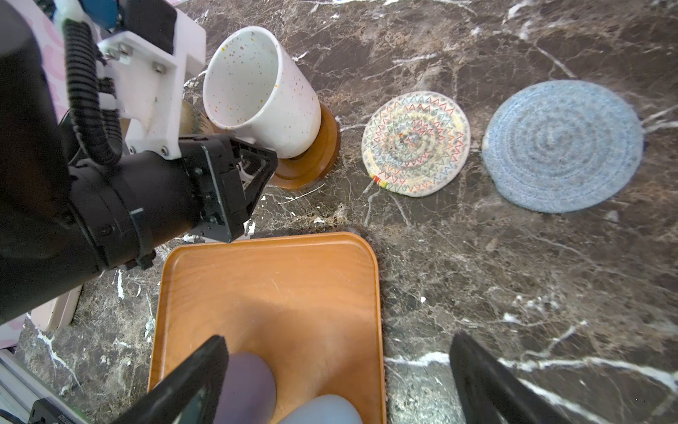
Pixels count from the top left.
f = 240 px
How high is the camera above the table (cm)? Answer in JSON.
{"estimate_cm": 24}
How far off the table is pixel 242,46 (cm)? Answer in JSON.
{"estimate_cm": 10}
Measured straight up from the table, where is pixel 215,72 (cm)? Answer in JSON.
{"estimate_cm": 10}
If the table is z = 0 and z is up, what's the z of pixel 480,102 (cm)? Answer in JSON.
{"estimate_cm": 0}
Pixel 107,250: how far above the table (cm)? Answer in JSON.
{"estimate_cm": 17}
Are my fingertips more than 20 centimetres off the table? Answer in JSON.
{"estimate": false}
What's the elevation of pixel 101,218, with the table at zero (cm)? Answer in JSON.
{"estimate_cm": 18}
